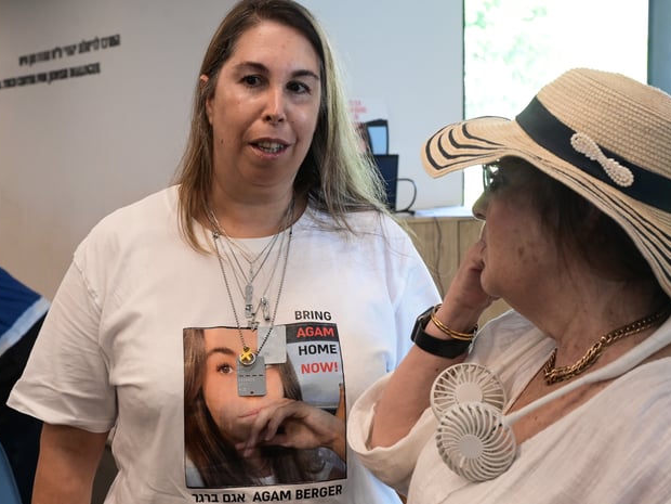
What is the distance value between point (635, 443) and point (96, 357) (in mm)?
1063

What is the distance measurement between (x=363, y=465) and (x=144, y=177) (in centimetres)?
362

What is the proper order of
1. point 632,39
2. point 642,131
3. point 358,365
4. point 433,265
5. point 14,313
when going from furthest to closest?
point 632,39 > point 433,265 > point 14,313 > point 358,365 > point 642,131

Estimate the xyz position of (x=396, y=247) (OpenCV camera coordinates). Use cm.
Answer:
(13, -1, 172)

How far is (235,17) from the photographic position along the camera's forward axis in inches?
65.3

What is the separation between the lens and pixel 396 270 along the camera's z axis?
1.70 metres

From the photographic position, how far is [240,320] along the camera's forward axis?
1.56m

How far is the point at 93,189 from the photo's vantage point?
5.22 metres

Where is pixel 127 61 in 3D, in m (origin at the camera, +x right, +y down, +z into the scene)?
(-1.25, -1.14, 4.79)

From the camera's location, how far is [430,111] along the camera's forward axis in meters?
4.18

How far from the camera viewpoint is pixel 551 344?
4.00ft

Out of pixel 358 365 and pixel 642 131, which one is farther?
pixel 358 365

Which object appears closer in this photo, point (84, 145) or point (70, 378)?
point (70, 378)

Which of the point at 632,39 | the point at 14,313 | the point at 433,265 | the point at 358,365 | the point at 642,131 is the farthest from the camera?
the point at 632,39

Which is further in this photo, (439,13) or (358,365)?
(439,13)

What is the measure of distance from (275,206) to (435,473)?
73 cm

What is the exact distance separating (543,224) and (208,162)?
0.87 meters

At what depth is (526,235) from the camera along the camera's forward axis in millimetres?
1070

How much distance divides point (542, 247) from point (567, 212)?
0.18 feet

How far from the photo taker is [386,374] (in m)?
1.53

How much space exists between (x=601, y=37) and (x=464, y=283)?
326 cm

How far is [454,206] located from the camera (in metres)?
4.24

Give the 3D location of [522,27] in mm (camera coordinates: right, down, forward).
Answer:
(976, -1171, 4209)
